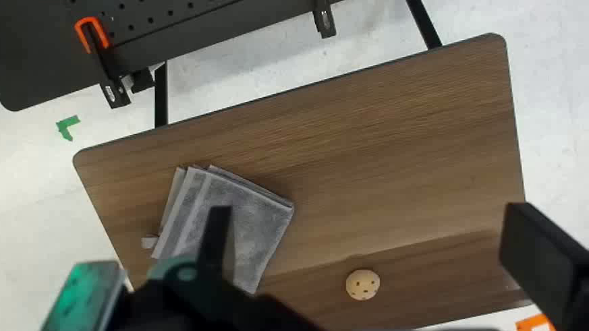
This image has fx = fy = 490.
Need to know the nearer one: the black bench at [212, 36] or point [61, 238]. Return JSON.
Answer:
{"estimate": "black bench at [212, 36]"}
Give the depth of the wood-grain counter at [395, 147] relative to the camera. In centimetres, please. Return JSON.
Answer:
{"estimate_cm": 70.6}
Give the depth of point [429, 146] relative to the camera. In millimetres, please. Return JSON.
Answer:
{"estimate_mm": 705}
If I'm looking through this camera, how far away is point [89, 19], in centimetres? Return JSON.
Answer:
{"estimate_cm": 56.8}
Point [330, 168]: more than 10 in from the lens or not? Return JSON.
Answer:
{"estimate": true}
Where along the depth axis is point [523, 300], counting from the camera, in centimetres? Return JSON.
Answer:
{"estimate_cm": 80.7}
